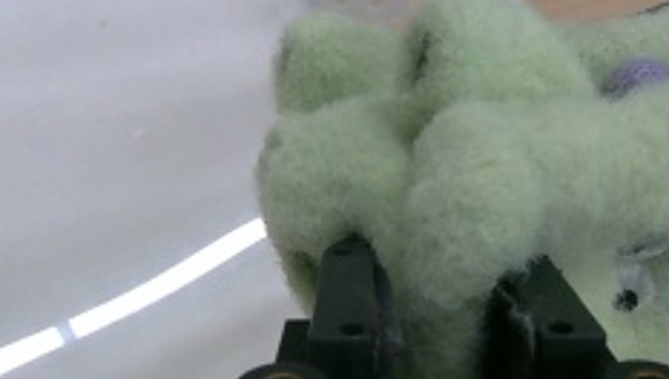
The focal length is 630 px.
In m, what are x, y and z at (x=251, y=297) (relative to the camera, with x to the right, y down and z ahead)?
(-0.028, 0.037, 0.213)

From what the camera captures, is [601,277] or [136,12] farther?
[136,12]

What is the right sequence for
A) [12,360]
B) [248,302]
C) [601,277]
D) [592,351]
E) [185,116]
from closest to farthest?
1. [592,351]
2. [601,277]
3. [12,360]
4. [248,302]
5. [185,116]

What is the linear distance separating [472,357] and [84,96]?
0.19 m

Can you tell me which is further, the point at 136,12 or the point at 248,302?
the point at 136,12

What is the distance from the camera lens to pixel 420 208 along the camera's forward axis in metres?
0.09

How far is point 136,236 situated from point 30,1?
98mm

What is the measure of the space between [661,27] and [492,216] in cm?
7.5

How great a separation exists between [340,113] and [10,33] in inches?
6.88

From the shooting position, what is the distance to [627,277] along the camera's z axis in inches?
3.67

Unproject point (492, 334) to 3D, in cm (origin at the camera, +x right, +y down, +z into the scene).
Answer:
(2.2, 2.0, 8.4)

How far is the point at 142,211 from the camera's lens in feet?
0.70

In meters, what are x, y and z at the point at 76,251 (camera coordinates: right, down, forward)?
(-0.080, 0.020, 0.200)

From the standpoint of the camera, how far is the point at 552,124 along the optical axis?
9.4cm

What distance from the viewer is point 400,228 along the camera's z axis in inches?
3.56

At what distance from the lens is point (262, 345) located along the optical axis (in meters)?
0.21

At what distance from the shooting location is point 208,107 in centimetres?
24.5

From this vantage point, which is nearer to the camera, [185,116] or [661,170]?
[661,170]

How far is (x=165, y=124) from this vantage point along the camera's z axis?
23.4 cm

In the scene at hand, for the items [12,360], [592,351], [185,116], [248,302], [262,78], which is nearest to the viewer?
[592,351]

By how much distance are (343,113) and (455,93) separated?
0.02 meters

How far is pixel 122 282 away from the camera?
20.0 cm

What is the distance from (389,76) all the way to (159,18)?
0.17 meters
